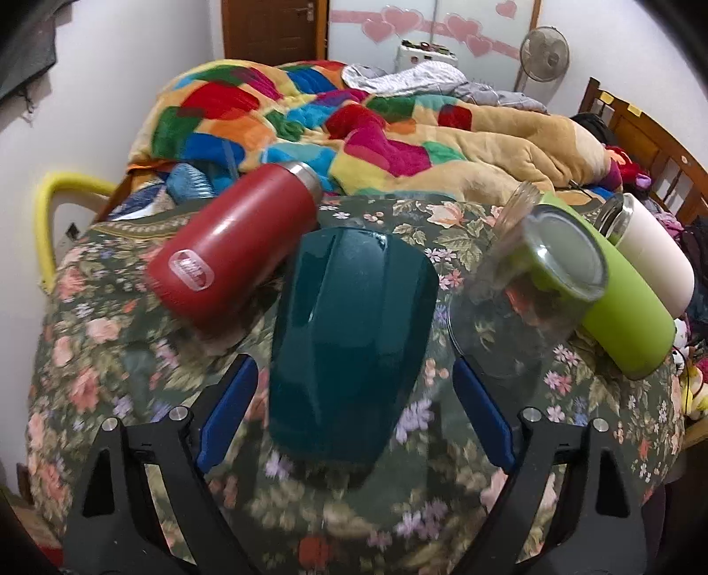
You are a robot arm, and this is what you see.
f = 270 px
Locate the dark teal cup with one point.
<349, 336>
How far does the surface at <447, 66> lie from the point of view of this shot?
663 millimetres
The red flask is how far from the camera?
125 millimetres
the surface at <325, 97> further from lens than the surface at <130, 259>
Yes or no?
yes
